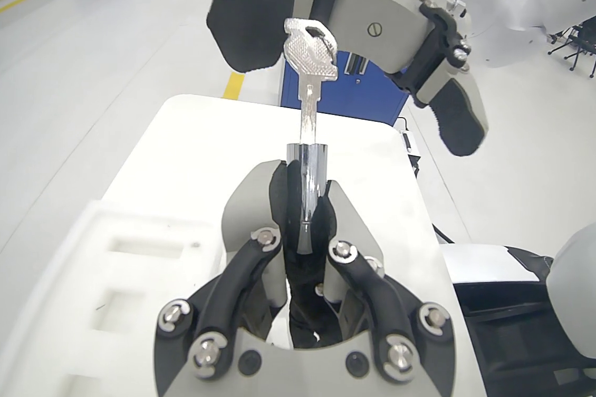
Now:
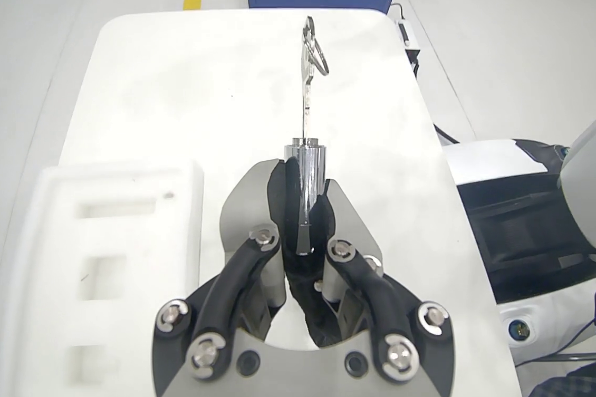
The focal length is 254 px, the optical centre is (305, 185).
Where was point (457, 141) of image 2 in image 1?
[452, 241]
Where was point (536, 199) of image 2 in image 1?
[529, 307]
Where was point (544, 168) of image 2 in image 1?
[536, 278]
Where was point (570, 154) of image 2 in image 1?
[555, 261]
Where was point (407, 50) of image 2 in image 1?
[409, 155]
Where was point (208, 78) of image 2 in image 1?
[245, 154]
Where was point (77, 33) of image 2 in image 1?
[128, 94]
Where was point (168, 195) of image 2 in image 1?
[195, 245]
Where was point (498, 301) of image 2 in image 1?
out of view
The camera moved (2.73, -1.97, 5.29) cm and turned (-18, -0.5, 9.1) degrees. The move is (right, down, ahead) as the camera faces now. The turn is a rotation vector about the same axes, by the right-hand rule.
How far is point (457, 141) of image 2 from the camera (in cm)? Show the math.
Match in image 1: (452, 241)
Lens distortion: small
Without the rotation = (452, 241) rotated by (18, 0.5, -9.1) degrees = (455, 137)
Disparity in y = 137 - 141 = -4 px, too small to triangulate
Depth ≈ 115.6 cm
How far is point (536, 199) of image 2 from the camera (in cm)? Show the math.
Match in image 1: (529, 307)
Lens distortion: too large to triangulate
Depth ≈ 67.0 cm
